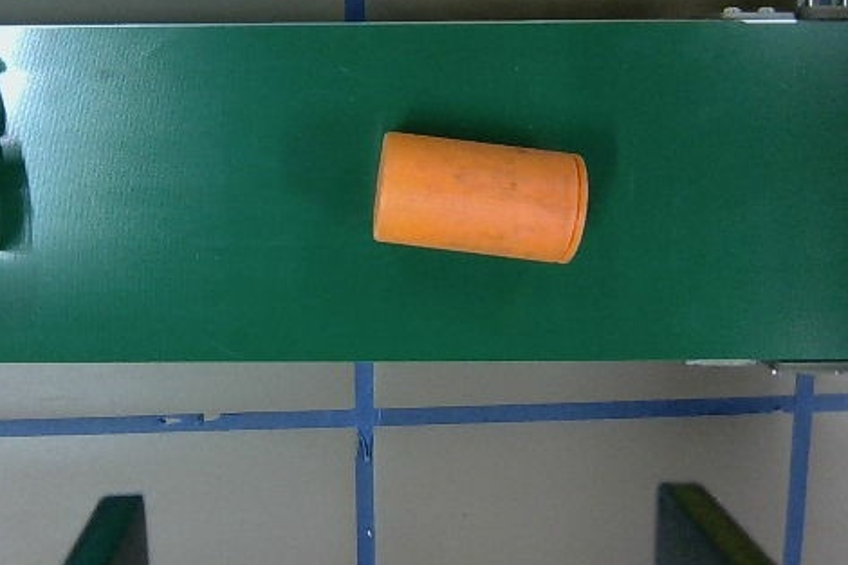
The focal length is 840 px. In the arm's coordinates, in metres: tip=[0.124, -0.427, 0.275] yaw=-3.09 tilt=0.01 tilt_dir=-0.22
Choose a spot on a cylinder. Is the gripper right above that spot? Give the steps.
Cylinder: pixel (451, 195)
Spot straight below the gripper: (368, 285)
Gap right in the picture ~ 0.033 m
Gap up in the picture ~ 0.042 m
Picture right, in the arm's axes = (cos(yaw), sin(yaw)) = (cos(-3.09), sin(-3.09)) = (-0.999, -0.052)
Picture up, in the arm's axes = (-sin(yaw), cos(yaw)) = (0.052, -0.999)
Move = gap right * picture right + gap up * picture up = 0.033 * (-0.999, -0.052) + 0.042 * (0.052, -0.999) = (-0.031, -0.044) m
New position = tip + move = (0.124, -0.427) + (-0.031, -0.044) = (0.093, -0.471) m
Distance to move = sqrt((-0.031)**2 + (-0.044)**2) = 0.054 m
Lined up (within 0.02 m)? 0.054 >= 0.02, so no
